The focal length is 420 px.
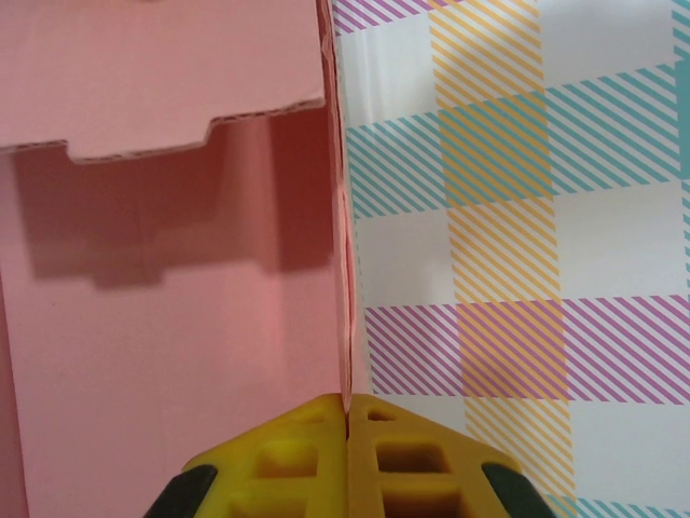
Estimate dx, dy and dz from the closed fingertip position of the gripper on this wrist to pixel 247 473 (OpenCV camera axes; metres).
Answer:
(-0.016, -0.003, -0.029)

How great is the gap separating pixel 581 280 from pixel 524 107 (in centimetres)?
15.0

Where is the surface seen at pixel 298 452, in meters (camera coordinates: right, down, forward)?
(-0.007, 0.033, 0.072)

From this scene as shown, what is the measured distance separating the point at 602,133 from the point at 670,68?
5.9 centimetres

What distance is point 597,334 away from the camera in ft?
1.128

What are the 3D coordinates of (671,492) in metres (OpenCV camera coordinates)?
(0.263, 0.184, 0.334)

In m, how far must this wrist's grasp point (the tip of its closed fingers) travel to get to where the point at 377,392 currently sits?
0.341

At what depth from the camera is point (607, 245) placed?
33.5 centimetres

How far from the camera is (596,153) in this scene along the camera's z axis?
1.089 feet

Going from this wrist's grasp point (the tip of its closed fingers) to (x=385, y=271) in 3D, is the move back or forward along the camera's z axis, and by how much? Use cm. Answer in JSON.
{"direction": "forward", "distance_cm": 31.1}

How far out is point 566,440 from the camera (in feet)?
1.181

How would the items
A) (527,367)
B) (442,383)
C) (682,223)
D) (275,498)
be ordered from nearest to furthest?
1. (275,498)
2. (682,223)
3. (527,367)
4. (442,383)

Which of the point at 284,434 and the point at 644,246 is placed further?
the point at 644,246

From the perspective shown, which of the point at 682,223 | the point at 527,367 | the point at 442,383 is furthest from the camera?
the point at 442,383

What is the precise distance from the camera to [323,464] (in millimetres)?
67

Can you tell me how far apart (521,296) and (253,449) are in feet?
1.114

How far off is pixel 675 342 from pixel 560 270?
0.098 metres

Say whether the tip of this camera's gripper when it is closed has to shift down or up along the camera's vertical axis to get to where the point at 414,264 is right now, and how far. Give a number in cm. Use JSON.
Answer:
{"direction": "up", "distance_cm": 3.1}

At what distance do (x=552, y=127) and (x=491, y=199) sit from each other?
73 millimetres

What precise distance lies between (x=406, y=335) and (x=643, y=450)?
0.686 feet

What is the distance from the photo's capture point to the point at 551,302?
35.5 centimetres

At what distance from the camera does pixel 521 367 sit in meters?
0.369

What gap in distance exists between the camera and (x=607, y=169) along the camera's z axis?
33.0cm

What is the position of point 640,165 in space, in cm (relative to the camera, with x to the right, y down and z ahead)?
(23.1, -7.3, 32.2)

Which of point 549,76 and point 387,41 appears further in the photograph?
point 387,41

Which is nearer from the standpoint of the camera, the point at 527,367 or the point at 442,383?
the point at 527,367

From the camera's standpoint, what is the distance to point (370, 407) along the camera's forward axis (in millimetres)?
84
